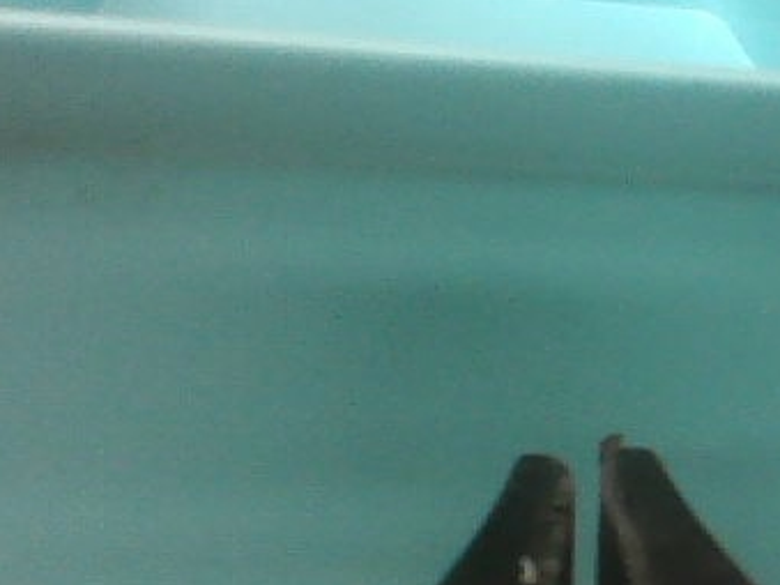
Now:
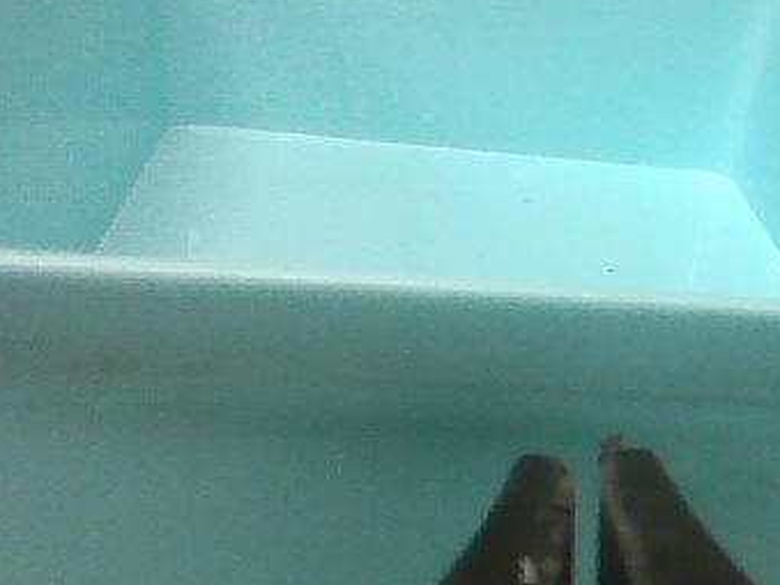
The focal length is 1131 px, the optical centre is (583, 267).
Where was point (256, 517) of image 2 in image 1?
[219, 317]
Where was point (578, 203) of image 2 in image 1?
[564, 43]
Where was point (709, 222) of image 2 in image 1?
[701, 62]
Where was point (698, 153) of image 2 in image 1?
out of view
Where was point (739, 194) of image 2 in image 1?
[732, 34]
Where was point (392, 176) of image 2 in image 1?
[369, 15]
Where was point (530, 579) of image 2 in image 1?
on the gripper
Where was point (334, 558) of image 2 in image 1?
[305, 362]
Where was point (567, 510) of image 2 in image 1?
on the gripper
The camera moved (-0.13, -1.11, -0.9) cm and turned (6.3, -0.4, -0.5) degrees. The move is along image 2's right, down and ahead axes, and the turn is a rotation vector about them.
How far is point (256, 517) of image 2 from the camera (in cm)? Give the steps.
In image 1: (219, 317)
Lens distortion: small
Corrected for the turn = (219, 317) rotated by (-6.3, 0.4, 0.5) degrees = (223, 439)
Parallax in y = 439 − 517 = -78 px
Pixels from centre = 439 − 267 = 172 px
Depth = (focal length × move down − pixels from centre × move ahead) ÷ parallax = (1131 × (-1.11) − 172 × (-0.9)) ÷ (-78) = (-1255.41 − (-154.8)) ÷ (-78) = -1100.61 ÷ (-78) = 14.1 cm
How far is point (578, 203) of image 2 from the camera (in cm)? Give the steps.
In image 1: (564, 43)
Lens distortion: small
Corrected for the turn = (564, 43) rotated by (-6.3, 0.4, 0.5) degrees = (574, 170)
Parallax in y = 170 − 203 = -33 px
Pixels from centre = 170 − 267 = -97 px
Depth = (focal length × move down − pixels from centre × move ahead) ÷ parallax = (1131 × (-1.11) − (-97) × (-0.9)) ÷ (-33) = (-1255.41 − 87.3) ÷ (-33) = -1342.71 ÷ (-33) = 40.7 cm
